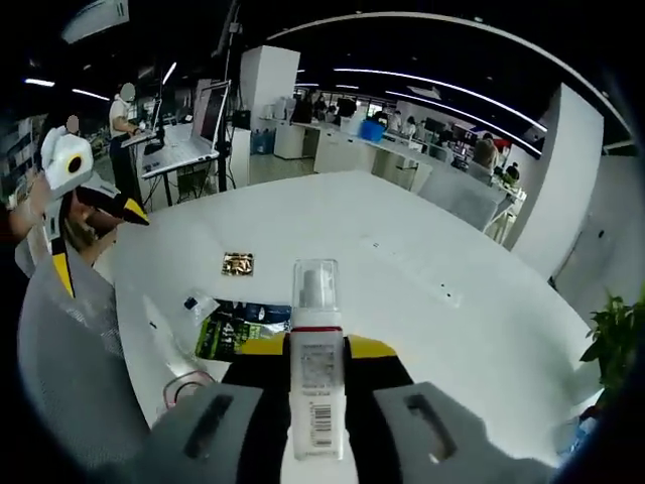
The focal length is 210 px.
| distance from camera to the point at (x=438, y=344) | 30 cm. |
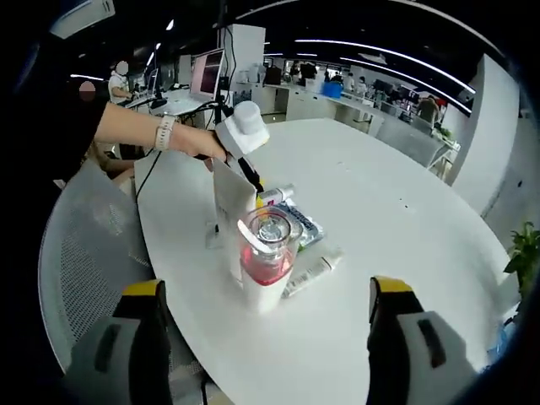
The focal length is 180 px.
| distance from camera to the point at (x=261, y=133) | 25 cm. |
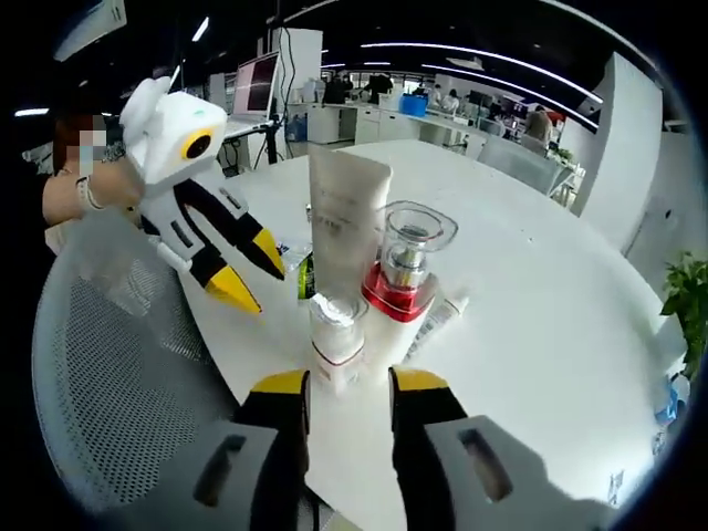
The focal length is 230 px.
| distance from camera to the point at (x=488, y=124) | 250 cm. |
